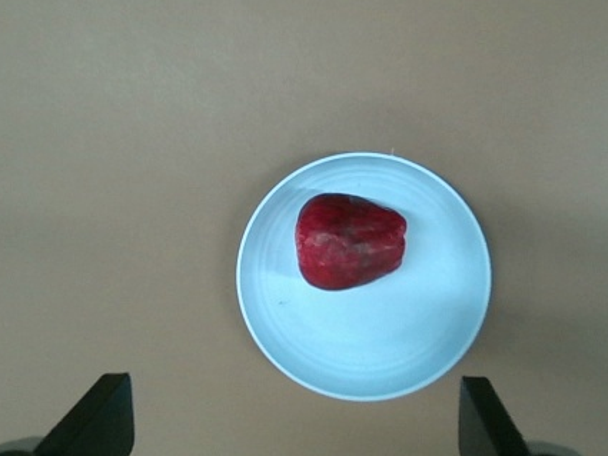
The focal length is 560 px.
Input: Which would be easier to squeeze onto a nearly full shelf, the pale blue plate @ (375, 342) or the dark red apple?
Output: The dark red apple.
Input: Which would take more wrapping paper to cover completely, the pale blue plate @ (375, 342) or the dark red apple?
Output: The pale blue plate.
